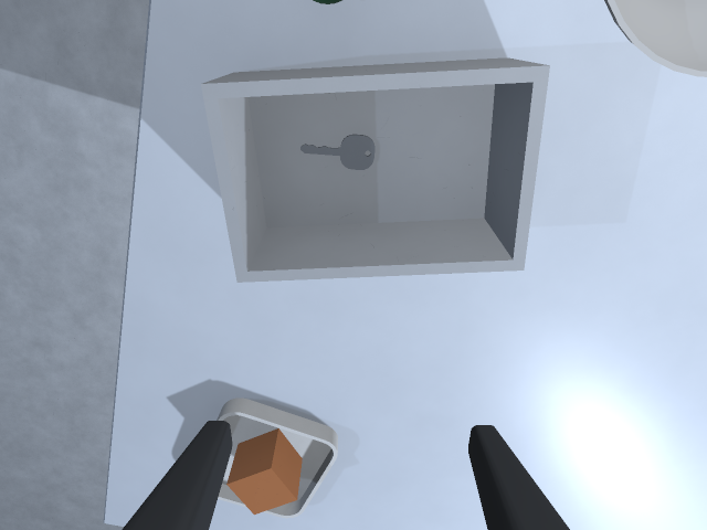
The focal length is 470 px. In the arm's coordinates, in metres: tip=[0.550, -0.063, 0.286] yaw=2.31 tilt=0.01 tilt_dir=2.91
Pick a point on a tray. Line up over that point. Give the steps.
Tray: pixel (305, 447)
Spot straight below the gripper: (353, 194)
Error right in the picture ≈ -0.042 m
Error up in the picture ≈ -0.255 m
Picture right, in the arm's axes = (cos(yaw), sin(yaw)) = (cos(2.31), sin(2.31)) = (-0.674, 0.739)
Picture up, in the arm's axes = (-sin(yaw), cos(yaw)) = (-0.739, -0.674)
Move = error right · picture right + error up · picture up = -0.042 · (-0.674, 0.739) + (-0.255) · (-0.739, -0.674) = (0.217, 0.141) m
Goal = tip + move = (0.550, -0.063) + (0.217, 0.141) = (0.767, 0.078) m
Distance to move = √(0.217² + 0.141²) = 0.259 m
Lined up to begin with (within 0.02 m)? 0.259 ≥ 0.02, so no
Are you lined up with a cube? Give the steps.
Cube: pixel (265, 472)
Spot straight below the gripper: (353, 194)
Error right in the picture ≈ -0.071 m
Error up in the picture ≈ -0.234 m
Picture right, in the arm's axes = (cos(yaw), sin(yaw)) = (cos(2.31), sin(2.31)) = (-0.674, 0.739)
Picture up, in the arm's axes = (-sin(yaw), cos(yaw)) = (-0.739, -0.674)
Move = error right · picture right + error up · picture up = -0.071 · (-0.674, 0.739) + (-0.234) · (-0.739, -0.674) = (0.221, 0.105) m
Goal = tip + move = (0.550, -0.063) + (0.221, 0.105) = (0.771, 0.042) m
Distance to move = √(0.221² + 0.105²) = 0.245 m
Lined up (within 0.02 m)? 0.245 ≥ 0.02, so no
